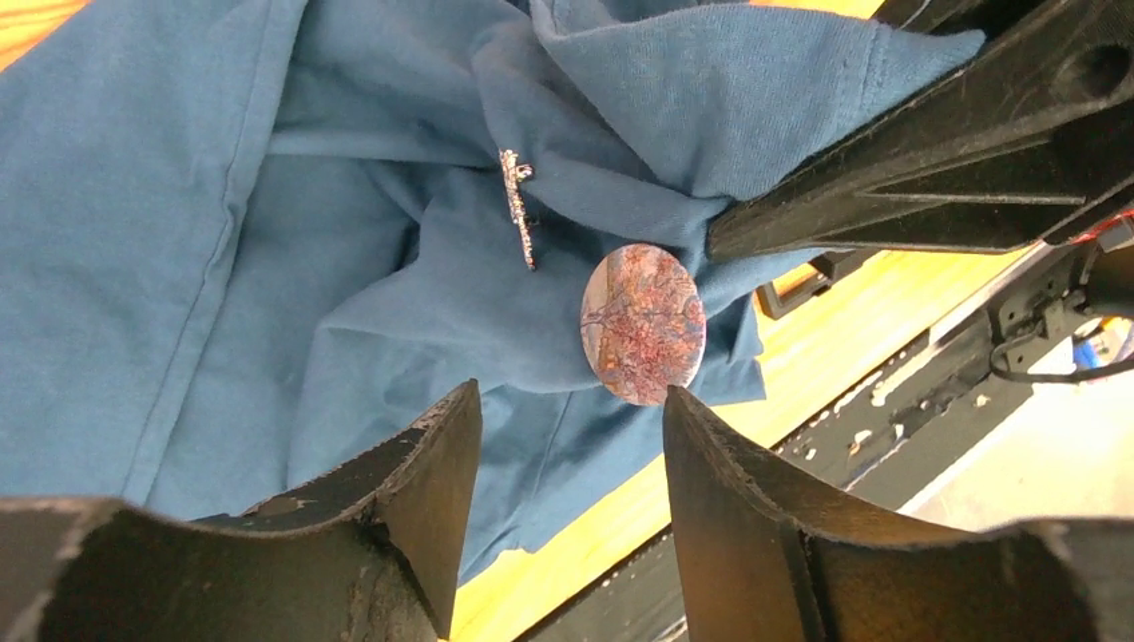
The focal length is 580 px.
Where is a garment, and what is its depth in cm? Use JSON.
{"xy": [202, 268], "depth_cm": 22.0}
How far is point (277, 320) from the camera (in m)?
0.239
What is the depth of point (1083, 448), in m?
0.495
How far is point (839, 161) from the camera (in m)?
0.118
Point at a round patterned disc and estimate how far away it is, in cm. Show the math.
Pixel: (643, 325)
Edges: (643, 244), (643, 405)
Size in pixels = 405 - 244 = 161 px
Physical size: about 4.3 cm
Depth = focal length * physical size / size in pixels = 580 * 4.3 / 161 = 15.5 cm
